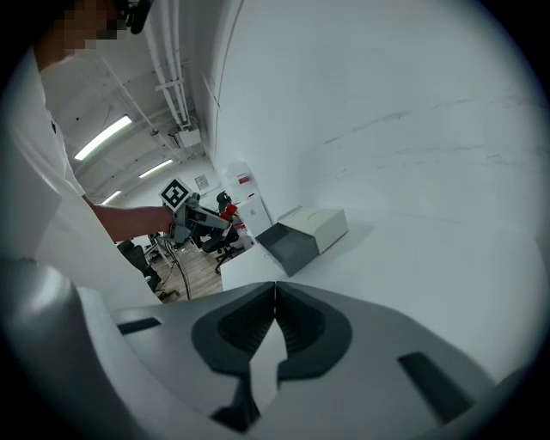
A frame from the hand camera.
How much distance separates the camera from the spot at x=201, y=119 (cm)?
Approximately 205.3 centimetres.
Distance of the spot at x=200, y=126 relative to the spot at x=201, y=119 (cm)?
Approximately 31.0 centimetres.
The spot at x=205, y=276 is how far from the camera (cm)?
Approximately 166.5 centimetres.
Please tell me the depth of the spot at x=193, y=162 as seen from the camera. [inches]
Approximately 143.3 inches.
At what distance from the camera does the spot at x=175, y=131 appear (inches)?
Approximately 75.0 inches.
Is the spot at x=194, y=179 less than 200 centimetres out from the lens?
No.
